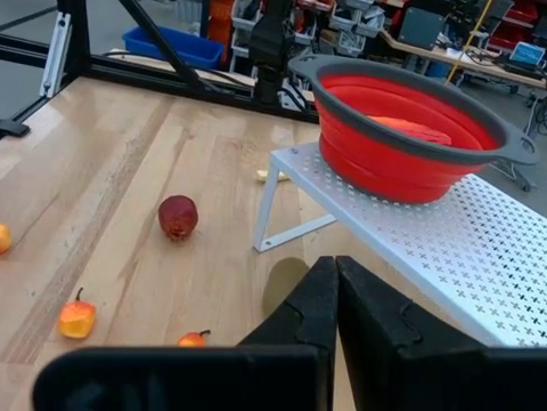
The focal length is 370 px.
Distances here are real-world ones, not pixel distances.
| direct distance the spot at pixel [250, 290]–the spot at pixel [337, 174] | 16.0 cm. |
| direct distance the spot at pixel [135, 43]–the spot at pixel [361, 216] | 227.4 cm. |
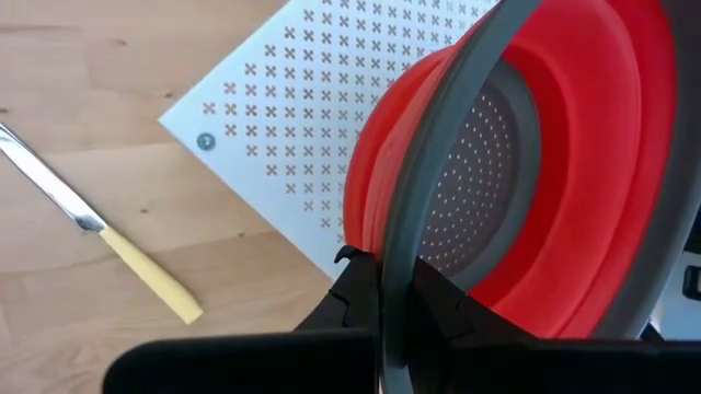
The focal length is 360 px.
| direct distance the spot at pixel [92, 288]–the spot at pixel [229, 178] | 19.5 cm. |
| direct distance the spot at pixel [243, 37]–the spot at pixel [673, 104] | 31.2 cm. |
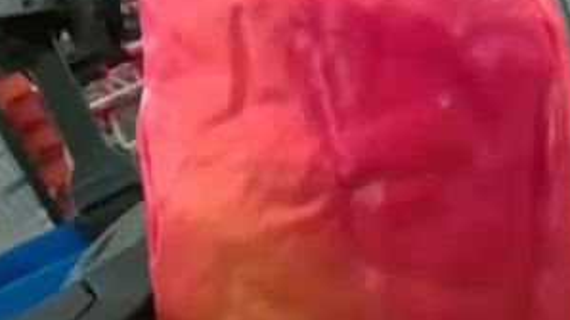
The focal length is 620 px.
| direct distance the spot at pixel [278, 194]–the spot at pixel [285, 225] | 0.3 cm. |
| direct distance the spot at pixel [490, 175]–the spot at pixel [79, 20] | 29.8 cm. |
